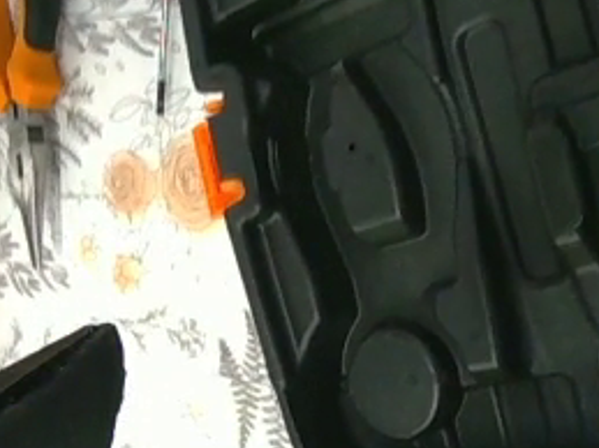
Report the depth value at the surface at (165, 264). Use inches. 15.0 in
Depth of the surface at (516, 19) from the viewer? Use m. 0.262 m
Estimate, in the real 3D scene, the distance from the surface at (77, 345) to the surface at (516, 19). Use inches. 7.0 in
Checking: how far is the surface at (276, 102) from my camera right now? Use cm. 30.3 cm
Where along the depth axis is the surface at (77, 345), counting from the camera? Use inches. 5.3 in
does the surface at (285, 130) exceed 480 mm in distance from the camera no
